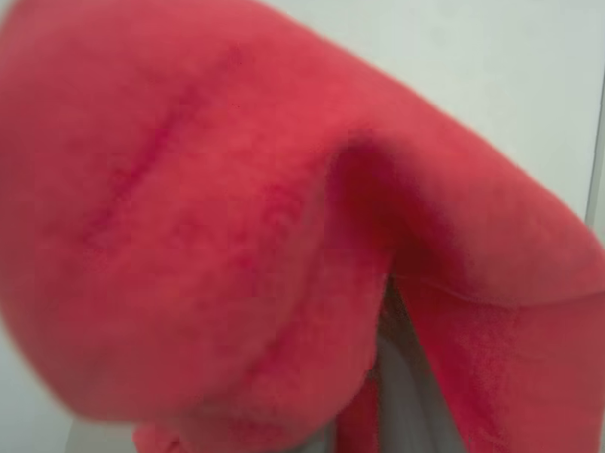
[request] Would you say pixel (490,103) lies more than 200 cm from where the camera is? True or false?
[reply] False.
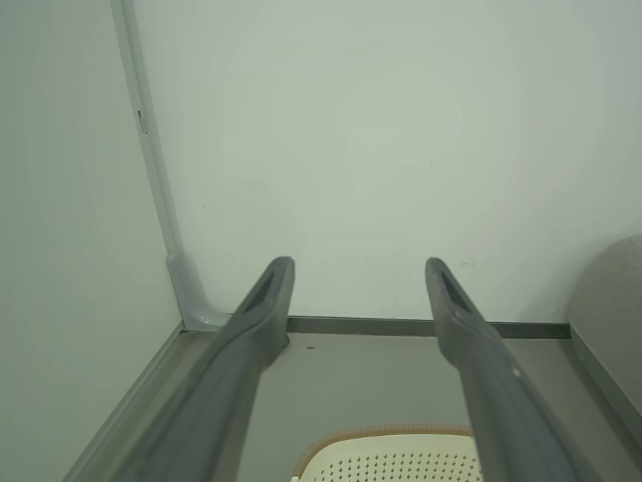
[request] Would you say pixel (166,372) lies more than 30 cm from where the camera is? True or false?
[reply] True.
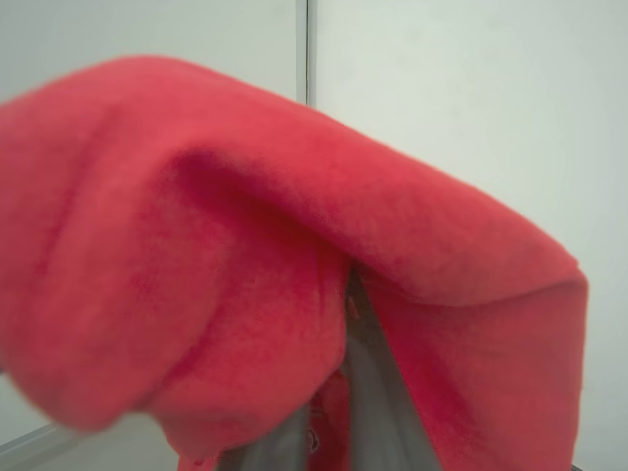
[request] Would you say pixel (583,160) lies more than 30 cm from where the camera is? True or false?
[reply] True.
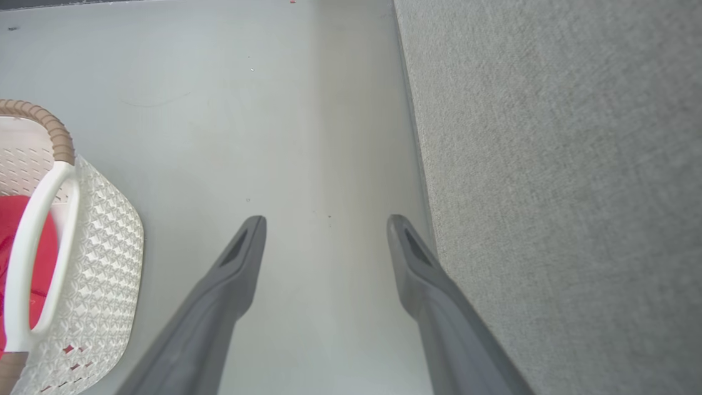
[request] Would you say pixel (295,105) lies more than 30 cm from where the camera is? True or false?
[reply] True.
